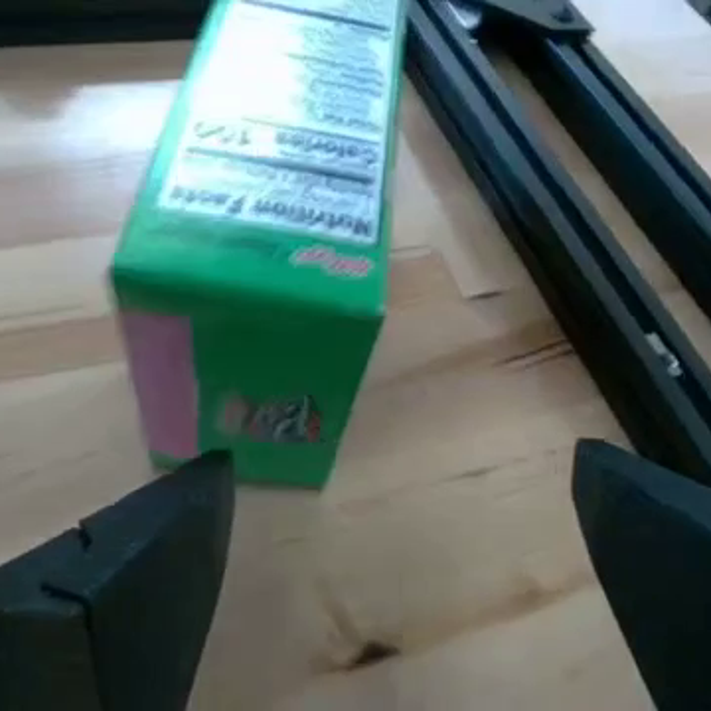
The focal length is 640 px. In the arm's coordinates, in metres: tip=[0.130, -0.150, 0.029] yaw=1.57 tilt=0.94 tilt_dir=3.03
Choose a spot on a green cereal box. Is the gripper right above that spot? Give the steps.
Green cereal box: at (249, 263)
Where the gripper would land: (362, 550)
Gap right in the image ~ -0.029 m
Gap up in the image ~ 0.023 m
Image right, in the arm's axes = (cos(yaw), sin(yaw)) = (cos(1.57), sin(1.57)) = (0.001, 1.000)
Image up, in the arm's axes = (-sin(yaw), cos(yaw)) = (-1.000, 0.001)
Move = gap right * image right + gap up * image up = -0.029 * (0.001, 1.000) + 0.023 * (-1.000, 0.001) = (-0.023, -0.029) m
New position = tip + move = (0.130, -0.150) + (-0.023, -0.029) = (0.107, -0.179) m
Distance to move = sqrt((-0.023)**2 + (-0.029)**2) = 0.037 m
Lined up (within 0.02 m)? 0.037 >= 0.02, so no
